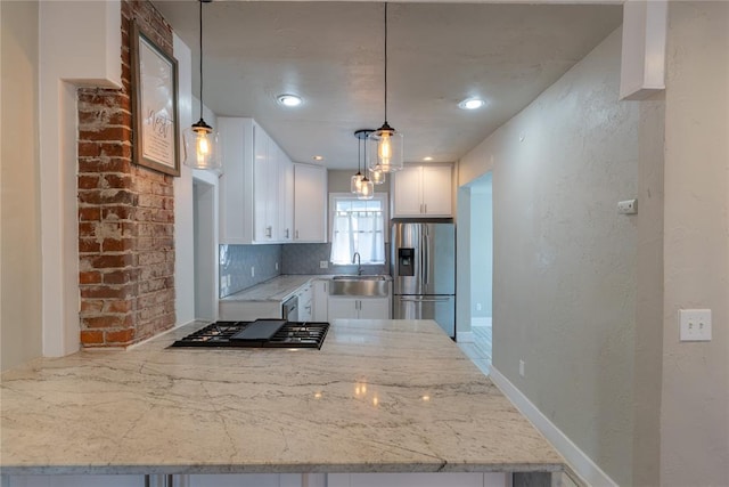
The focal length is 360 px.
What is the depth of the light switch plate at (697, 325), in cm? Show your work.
Opposite edges: (695, 308), (695, 341)
Physical size ~ 12.1 cm
Apparent size = 341 - 308 = 33 px
Depth = focal length * physical size / apparent size = 360 * 12.1 / 33 = 132.0 cm
